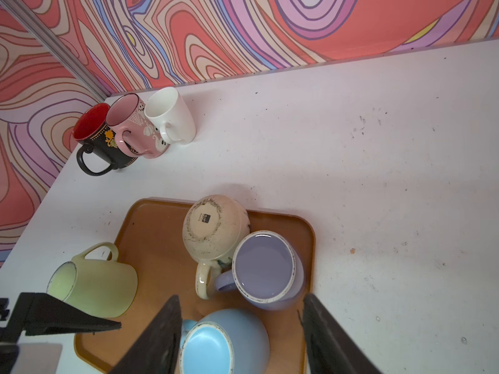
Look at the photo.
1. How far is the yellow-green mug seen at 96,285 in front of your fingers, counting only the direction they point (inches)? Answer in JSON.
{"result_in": 6.3}
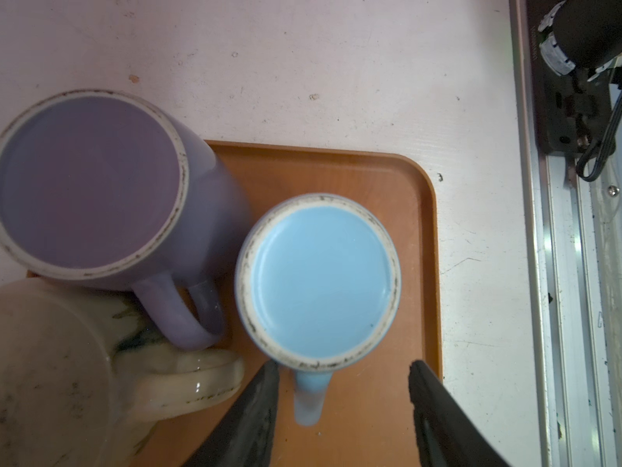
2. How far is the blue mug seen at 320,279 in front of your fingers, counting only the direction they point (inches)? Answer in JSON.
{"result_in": 0.5}
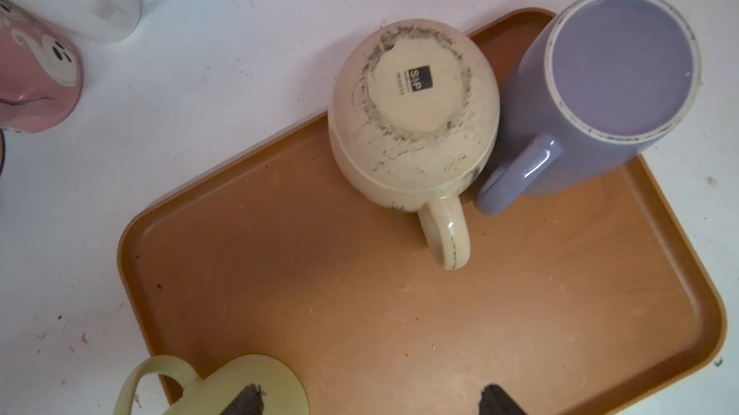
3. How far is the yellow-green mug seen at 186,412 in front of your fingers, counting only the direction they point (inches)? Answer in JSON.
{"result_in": 1.7}
